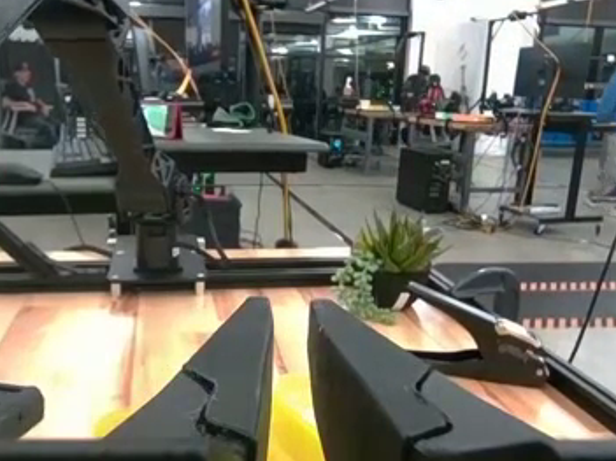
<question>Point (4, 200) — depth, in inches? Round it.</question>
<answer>39 inches</answer>
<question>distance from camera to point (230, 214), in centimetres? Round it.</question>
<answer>289 centimetres</answer>
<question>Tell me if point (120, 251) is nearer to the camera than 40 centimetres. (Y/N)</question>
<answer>N</answer>
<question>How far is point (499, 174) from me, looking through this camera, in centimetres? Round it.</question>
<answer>509 centimetres</answer>
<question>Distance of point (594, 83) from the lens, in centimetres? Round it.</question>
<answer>550 centimetres</answer>
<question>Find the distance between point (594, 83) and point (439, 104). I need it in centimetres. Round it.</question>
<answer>141 centimetres</answer>
